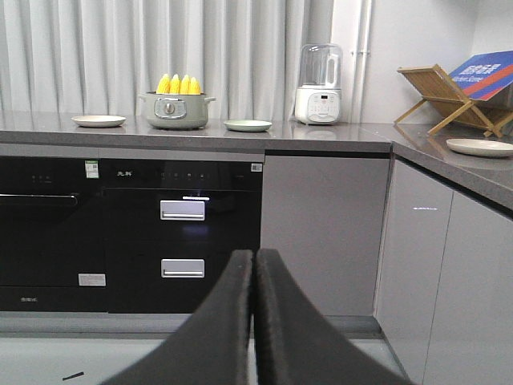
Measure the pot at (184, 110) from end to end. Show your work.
Real size ≈ 25.5 cm
Edges: (144, 109), (208, 112)
Size in the image = √((208 - 144)² + (112 - 109)²) = 64 px
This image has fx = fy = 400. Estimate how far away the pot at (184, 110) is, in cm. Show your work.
Distance = focal length × real size / size in the image = 400 × 25.5 / 64 = 159.4 cm
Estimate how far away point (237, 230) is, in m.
1.517
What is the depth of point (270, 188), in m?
1.472
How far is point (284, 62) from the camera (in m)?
1.956
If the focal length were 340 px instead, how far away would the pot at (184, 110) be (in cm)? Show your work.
Distance = focal length × real size / size in the image = 340 × 25.5 / 64 = 135.5 cm
